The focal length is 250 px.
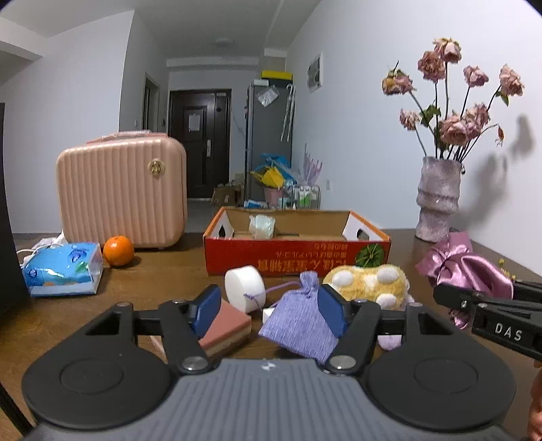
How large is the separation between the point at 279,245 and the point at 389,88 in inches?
15.15

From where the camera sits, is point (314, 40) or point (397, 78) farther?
point (314, 40)

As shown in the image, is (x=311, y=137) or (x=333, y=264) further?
(x=311, y=137)

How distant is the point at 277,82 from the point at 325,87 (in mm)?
1220

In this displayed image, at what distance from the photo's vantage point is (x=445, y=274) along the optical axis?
184mm

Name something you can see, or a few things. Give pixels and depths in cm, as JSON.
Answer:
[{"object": "pink hard case", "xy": [122, 190], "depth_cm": 44.7}, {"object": "pink sponge", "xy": [225, 327], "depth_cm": 24.9}, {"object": "lavender drawstring sachet", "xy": [298, 327], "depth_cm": 24.2}, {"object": "open red cardboard box", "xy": [298, 258], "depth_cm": 41.5}, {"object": "blue tissue pack", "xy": [63, 268], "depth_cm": 29.4}, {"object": "white roll", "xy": [245, 288], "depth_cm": 29.8}]

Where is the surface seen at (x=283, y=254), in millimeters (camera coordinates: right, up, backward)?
(22, -45, -412)

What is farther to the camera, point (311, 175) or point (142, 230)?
point (311, 175)

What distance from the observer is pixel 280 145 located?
9.878 ft

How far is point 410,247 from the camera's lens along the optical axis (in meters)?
0.585

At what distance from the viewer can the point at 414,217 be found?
1008 mm

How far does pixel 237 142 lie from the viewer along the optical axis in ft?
15.085

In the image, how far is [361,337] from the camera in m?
0.073

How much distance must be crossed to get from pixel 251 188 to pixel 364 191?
1.893 meters

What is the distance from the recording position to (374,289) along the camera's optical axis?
0.832 ft

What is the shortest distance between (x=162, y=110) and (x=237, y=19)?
2.100m

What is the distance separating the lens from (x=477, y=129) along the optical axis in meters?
0.430

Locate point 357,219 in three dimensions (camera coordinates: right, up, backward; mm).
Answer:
(207, 19, -579)
